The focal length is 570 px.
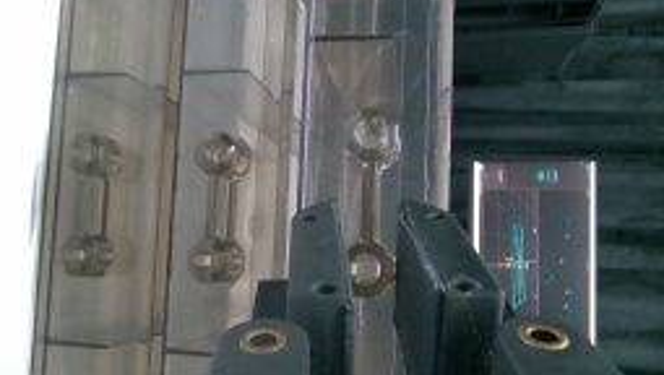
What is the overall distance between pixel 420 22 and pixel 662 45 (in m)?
2.203

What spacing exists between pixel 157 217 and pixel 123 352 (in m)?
0.035

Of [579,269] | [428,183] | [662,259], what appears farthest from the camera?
[662,259]

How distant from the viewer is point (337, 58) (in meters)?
0.125

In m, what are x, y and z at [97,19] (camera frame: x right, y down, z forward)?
(-0.063, -0.045, 0.152)

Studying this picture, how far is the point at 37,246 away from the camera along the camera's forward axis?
0.147 metres

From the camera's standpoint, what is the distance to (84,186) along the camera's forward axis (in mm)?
139

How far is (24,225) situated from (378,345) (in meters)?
0.098

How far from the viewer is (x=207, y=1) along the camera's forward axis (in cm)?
14.1

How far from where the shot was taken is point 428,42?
122 millimetres

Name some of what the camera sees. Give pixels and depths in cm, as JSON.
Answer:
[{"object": "drawer handle", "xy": [371, 204], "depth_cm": 11.9}]

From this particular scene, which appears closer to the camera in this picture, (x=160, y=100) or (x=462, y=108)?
(x=160, y=100)

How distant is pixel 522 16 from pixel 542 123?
0.574 meters

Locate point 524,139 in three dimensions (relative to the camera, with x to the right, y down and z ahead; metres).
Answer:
(0.670, -0.167, 1.989)

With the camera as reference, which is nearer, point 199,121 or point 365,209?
point 365,209

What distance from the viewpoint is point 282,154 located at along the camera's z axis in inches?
4.97

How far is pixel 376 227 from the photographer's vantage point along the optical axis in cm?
11.7

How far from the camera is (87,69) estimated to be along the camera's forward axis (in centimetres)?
15.1
